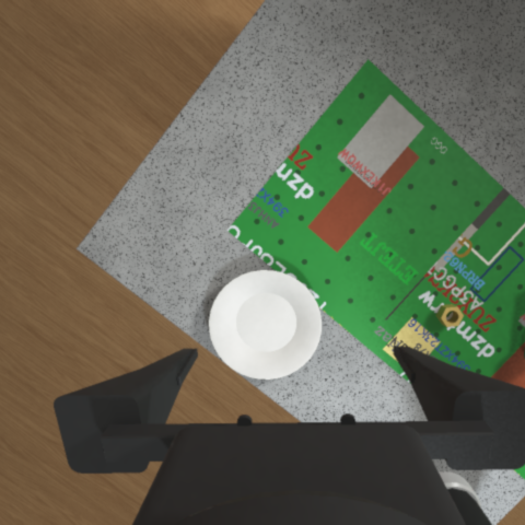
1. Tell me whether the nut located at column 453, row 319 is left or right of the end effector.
Right
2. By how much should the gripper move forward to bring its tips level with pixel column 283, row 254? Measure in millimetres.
222 mm
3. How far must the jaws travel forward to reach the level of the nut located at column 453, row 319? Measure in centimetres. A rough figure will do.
21 cm
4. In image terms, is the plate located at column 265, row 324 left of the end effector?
Yes
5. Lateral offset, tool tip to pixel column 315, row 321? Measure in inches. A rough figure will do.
Right 1 in
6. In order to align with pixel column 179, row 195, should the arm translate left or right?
Left
